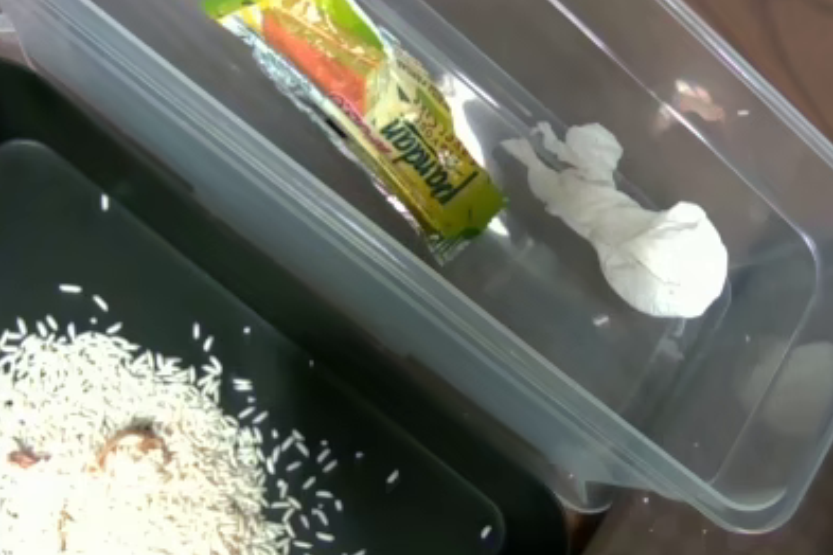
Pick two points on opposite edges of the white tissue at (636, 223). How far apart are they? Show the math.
Physical span ≈ 9.2 cm
Endpoints: (563, 137), (707, 307)
Span in the image = √((707 - 563)² + (307 - 137)²) = 223 px
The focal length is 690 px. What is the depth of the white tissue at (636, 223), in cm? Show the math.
Distance = focal length × physical span / span in the image = 690 × 9.2 / 223 = 28.5 cm
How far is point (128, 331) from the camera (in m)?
0.258
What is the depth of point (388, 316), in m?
0.232
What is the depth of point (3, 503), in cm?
23.9
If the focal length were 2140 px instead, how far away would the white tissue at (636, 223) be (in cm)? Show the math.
Distance = focal length × physical span / span in the image = 2140 × 9.2 / 223 = 88.3 cm
